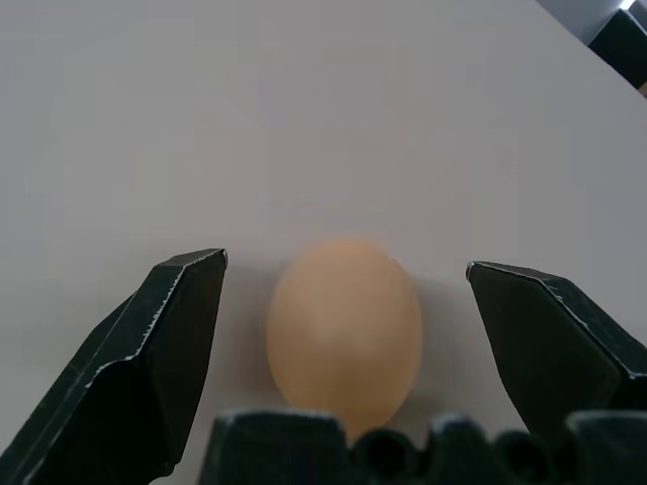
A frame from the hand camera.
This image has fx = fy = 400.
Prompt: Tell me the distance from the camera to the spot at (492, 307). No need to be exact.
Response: about 9 centimeters

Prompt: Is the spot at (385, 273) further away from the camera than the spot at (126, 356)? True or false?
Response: true

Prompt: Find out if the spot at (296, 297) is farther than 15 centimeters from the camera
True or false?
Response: false

